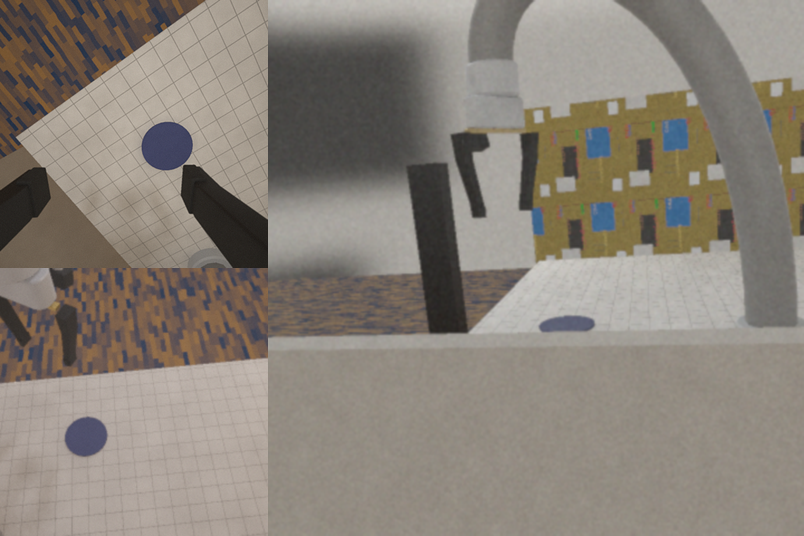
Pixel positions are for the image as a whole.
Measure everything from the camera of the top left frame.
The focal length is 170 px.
the spot at pixel [124, 233]–the coaster at [167, 146] distance: 20.1 cm.
the spot at pixel [70, 150]–the spot at pixel [131, 233] distance: 20.7 cm.
the spot at pixel [129, 121]–the spot at pixel [130, 20] distance: 91.4 cm.
